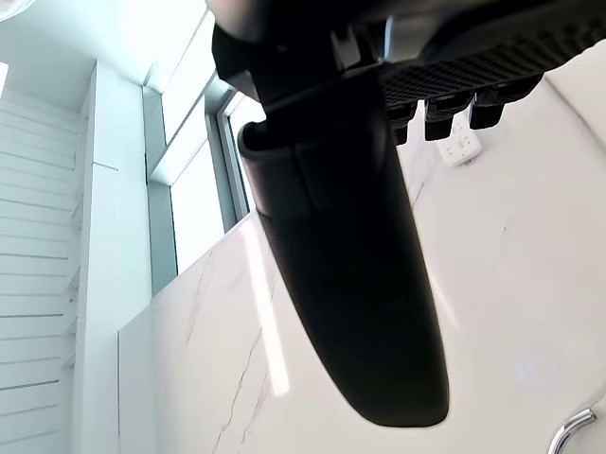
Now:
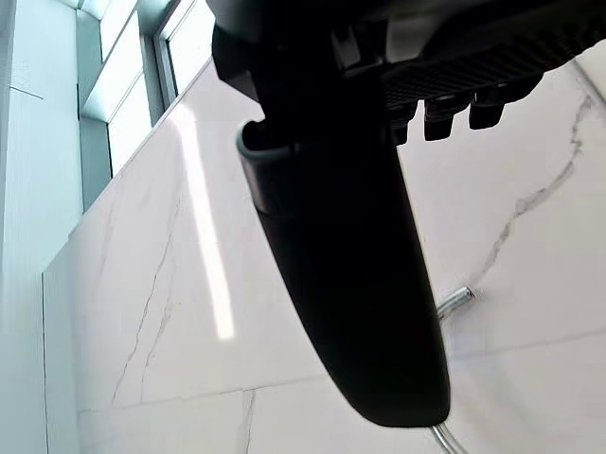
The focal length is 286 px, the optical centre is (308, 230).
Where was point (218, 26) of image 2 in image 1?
on the gripper
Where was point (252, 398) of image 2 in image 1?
out of view
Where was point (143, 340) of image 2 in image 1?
[237, 413]
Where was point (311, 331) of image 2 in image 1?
on the gripper
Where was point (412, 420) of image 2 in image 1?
on the gripper
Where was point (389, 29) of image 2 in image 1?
on the gripper
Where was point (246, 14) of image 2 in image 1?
on the gripper
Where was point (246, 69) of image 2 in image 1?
on the gripper
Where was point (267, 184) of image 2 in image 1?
on the gripper
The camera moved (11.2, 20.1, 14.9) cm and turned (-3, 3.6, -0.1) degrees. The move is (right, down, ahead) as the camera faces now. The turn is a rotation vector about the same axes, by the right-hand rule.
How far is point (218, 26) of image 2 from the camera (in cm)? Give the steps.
In image 1: it moves with the camera, so can't triangulate
Estimated depth ≈ 4.5 cm
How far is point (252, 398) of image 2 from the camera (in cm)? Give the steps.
In image 1: out of view, so can't triangulate
Estimated depth ≈ 40.2 cm
